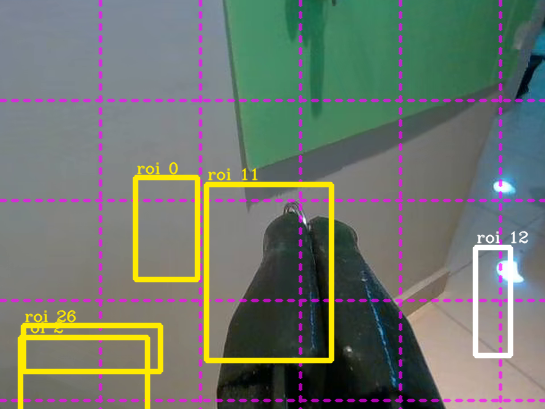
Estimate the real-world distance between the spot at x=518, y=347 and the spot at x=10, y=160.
1073 mm
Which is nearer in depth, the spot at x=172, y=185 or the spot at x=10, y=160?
the spot at x=10, y=160
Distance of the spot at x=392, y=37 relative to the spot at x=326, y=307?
489 mm
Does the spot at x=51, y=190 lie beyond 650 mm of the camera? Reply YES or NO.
NO
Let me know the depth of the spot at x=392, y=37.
467 mm
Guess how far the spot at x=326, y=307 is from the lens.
63 mm
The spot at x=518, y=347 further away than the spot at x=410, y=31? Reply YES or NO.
YES
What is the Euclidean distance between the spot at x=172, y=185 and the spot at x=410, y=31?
370 mm
